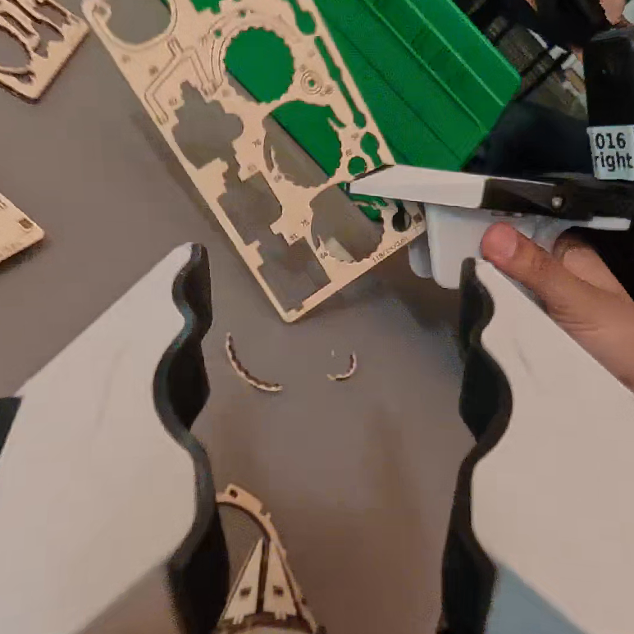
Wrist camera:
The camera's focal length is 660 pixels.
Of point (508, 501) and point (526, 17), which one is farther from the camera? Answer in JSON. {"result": "point (526, 17)"}
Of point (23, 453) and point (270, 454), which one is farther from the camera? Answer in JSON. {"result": "point (270, 454)"}
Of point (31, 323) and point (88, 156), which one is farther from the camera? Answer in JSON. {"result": "point (88, 156)"}
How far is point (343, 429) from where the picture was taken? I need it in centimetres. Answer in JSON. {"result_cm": 31.4}
